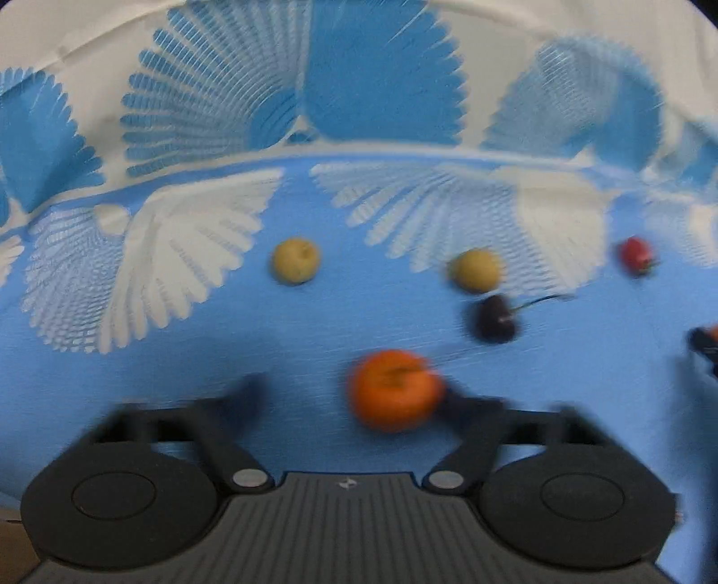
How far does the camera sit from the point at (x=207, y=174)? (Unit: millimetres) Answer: 231 millimetres.
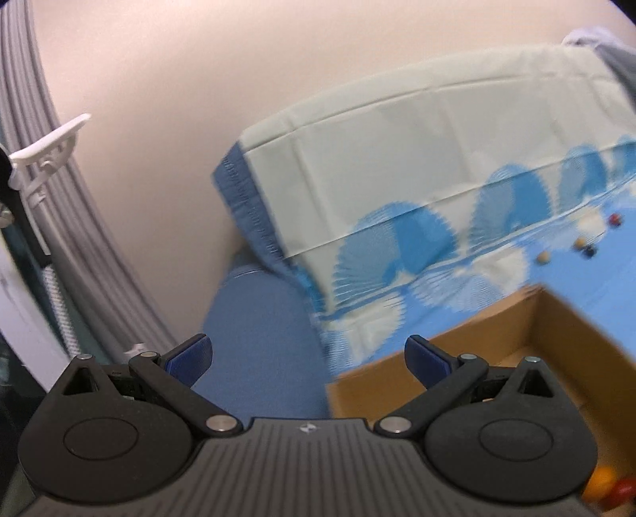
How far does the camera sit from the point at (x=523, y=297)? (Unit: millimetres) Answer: 280 millimetres.
